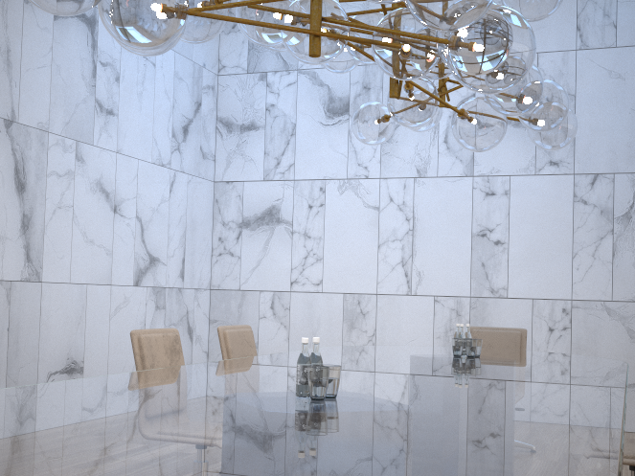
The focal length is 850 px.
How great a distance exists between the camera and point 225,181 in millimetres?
9851

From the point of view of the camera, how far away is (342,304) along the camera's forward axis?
30.3 ft

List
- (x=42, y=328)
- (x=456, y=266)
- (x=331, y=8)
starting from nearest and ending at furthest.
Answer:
(x=331, y=8), (x=42, y=328), (x=456, y=266)

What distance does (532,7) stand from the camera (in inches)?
145

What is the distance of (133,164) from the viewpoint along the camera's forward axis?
27.2ft

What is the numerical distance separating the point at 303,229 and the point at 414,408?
6677 millimetres

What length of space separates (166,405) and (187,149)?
22.4ft

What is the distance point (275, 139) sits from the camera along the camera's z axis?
9.65m

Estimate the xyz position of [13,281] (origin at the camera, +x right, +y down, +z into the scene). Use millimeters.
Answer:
(-2405, 342, 6698)

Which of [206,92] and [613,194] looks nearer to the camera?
[613,194]

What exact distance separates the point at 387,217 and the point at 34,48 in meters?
3.98

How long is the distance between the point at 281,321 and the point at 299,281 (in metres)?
0.50

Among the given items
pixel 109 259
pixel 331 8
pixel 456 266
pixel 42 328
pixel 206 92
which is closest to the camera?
pixel 331 8

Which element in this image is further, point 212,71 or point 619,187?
point 212,71

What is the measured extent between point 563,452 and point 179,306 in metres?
7.36

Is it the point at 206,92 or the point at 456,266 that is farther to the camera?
the point at 206,92

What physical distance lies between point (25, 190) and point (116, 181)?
4.24 ft

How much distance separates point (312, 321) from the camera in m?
9.33

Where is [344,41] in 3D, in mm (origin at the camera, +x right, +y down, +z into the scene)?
(109, -797, 3474)

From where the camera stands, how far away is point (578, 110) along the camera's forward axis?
8.52m

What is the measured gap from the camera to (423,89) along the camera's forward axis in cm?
418

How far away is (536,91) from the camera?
4.05 metres

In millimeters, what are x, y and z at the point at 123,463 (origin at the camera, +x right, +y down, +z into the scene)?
(-408, 473, 1767)
